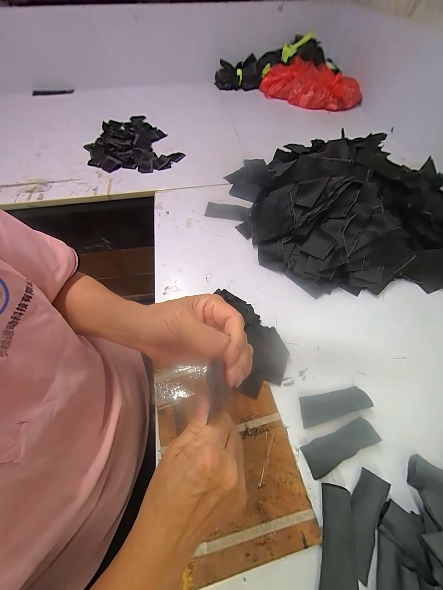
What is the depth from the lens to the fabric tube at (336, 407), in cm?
33.3
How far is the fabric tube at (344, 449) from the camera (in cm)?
30.3
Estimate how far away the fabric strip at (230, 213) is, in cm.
58.4
